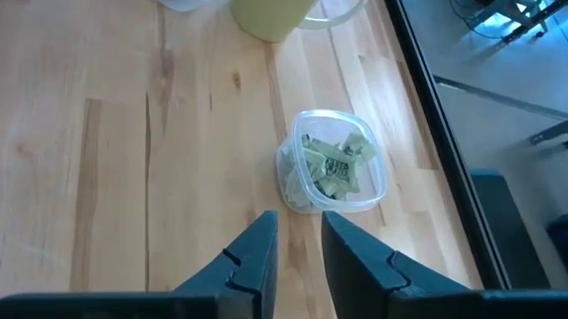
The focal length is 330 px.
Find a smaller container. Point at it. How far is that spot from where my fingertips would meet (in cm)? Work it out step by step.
Where the fingertips would meet: at (307, 228), depth ~ 10.9 cm
Smaller container: at (328, 125), depth ~ 27.5 cm
Forward = object depth - fingertip depth = 27.5 - 10.9 = 16.6 cm
Right of the fingertips ~ 3.4 cm
Down from the fingertips ~ -5.9 cm
Total distance = sqrt(forward**2 + right**2 + down**2) = sqrt(16.6**2 + 3.4**2 + (-5.9)**2) = 17.9 cm
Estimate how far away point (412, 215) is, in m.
0.355
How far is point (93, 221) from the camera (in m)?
0.215
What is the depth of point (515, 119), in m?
2.506
